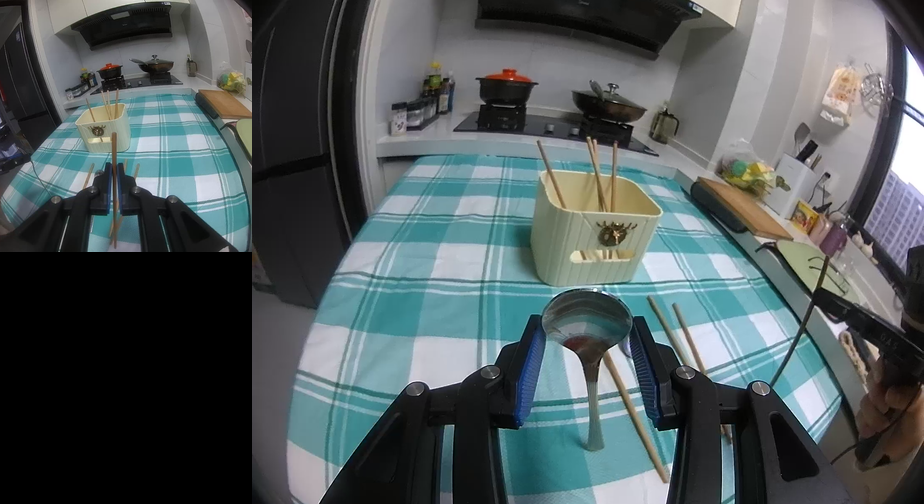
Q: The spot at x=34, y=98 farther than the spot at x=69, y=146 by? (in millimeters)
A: 408 mm.
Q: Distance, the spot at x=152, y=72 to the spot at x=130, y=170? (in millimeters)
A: 828 mm.
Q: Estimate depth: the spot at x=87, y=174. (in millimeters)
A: 327 mm.
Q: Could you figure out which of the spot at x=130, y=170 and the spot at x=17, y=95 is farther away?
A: The spot at x=17, y=95.
